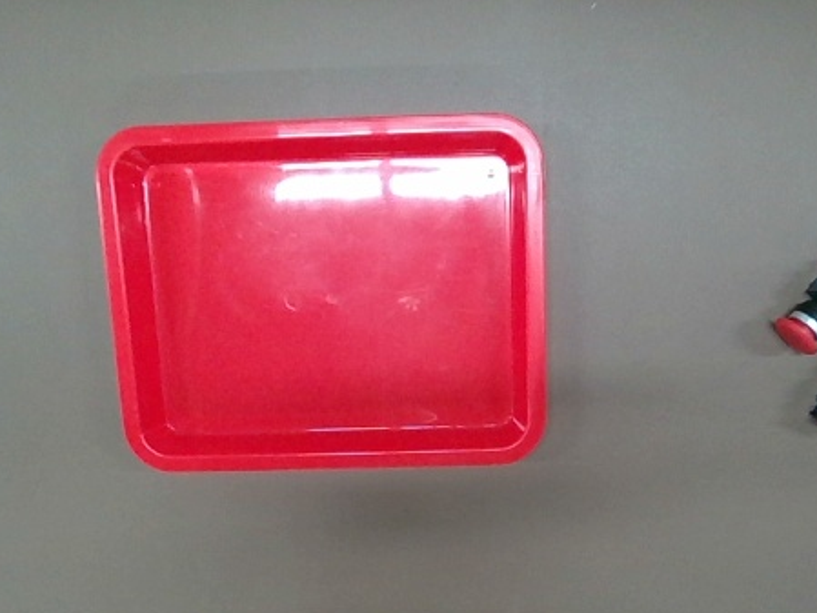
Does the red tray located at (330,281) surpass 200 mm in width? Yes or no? Yes
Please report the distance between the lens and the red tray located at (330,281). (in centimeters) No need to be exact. It's 56 cm away.
